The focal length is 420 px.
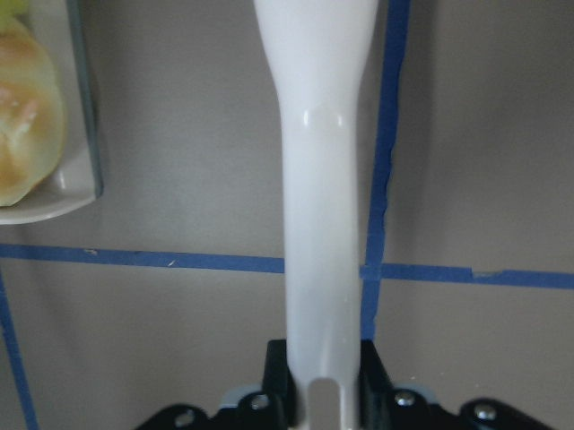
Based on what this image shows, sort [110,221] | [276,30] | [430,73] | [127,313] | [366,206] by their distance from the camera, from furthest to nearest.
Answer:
[127,313] → [110,221] → [366,206] → [430,73] → [276,30]

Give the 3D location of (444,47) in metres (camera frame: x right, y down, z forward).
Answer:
(0.073, -0.080, 0.195)

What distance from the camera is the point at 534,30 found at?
0.189 m

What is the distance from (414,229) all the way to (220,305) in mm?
124

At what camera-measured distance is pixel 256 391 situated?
12.1 cm

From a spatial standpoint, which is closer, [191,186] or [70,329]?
[191,186]

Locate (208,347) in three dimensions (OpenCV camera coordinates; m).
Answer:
(-0.051, 0.084, 0.268)

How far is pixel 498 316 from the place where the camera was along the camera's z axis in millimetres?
239

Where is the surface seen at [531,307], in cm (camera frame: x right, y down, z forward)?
(13.7, 5.2, 23.5)

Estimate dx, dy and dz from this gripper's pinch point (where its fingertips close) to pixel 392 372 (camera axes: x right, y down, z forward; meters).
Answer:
(0.053, 0.040, 0.099)

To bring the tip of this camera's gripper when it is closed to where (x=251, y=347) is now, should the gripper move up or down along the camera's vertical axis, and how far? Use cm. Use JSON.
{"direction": "down", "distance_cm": 2.5}

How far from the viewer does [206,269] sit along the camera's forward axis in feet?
0.817

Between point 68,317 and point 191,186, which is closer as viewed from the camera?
point 191,186

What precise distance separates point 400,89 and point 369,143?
3.0cm

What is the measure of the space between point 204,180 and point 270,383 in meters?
0.133

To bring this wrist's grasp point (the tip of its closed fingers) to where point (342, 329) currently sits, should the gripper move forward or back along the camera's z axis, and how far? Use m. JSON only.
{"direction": "back", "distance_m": 0.027}

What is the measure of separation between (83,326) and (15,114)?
0.468 feet

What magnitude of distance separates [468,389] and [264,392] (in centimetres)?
19.2

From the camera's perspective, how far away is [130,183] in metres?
0.236

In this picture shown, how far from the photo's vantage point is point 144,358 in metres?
0.277

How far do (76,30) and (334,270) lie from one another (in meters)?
0.184

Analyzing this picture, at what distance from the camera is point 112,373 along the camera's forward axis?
28.4 centimetres

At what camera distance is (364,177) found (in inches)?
8.67

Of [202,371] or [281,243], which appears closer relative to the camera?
[281,243]

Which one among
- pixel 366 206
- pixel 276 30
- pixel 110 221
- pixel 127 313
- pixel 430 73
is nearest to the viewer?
pixel 276 30

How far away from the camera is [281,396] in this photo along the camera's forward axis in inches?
4.73

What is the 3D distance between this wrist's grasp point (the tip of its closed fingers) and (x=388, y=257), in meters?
0.092
